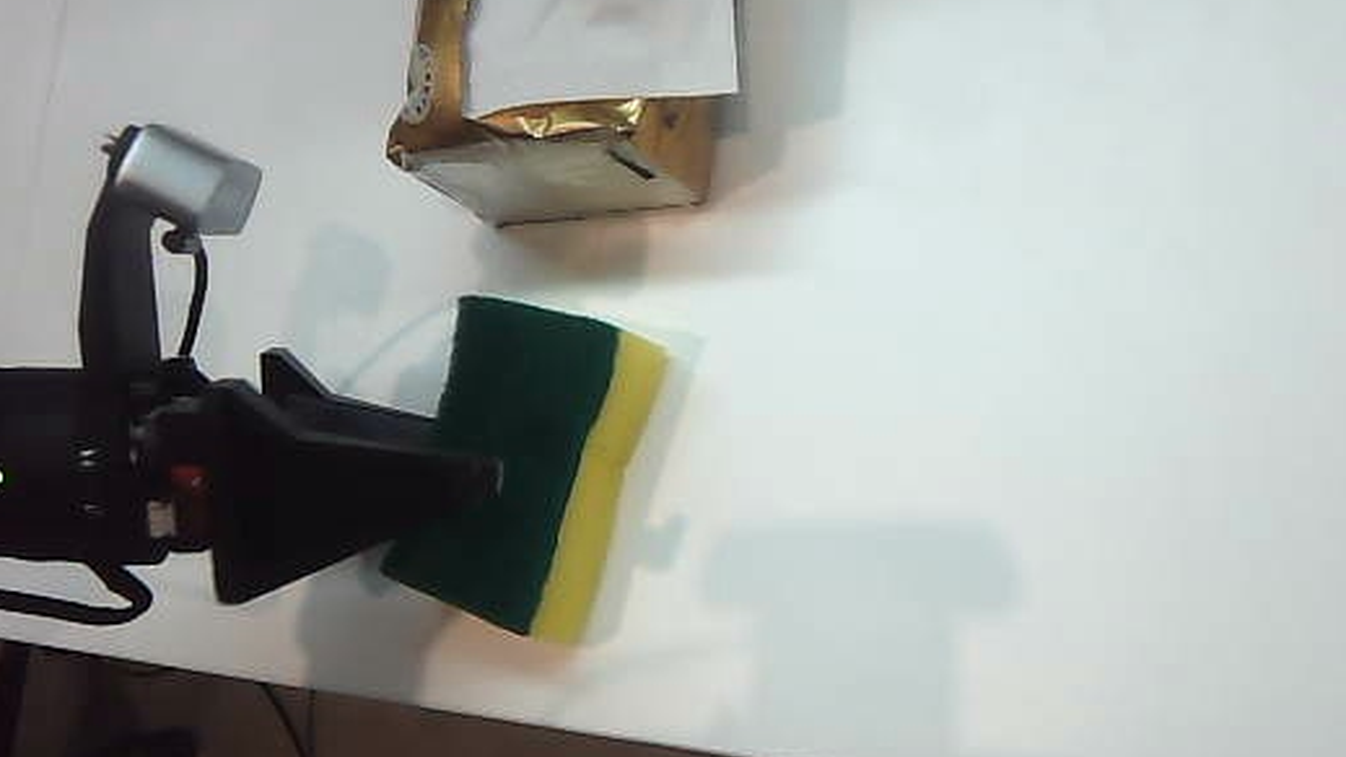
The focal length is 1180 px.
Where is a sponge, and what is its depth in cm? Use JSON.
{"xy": [540, 470], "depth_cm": 37.4}
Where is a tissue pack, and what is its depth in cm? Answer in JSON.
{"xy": [566, 71], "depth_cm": 35.2}
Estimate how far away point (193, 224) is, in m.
0.336
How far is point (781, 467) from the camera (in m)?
0.361
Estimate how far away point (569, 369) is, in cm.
37.5
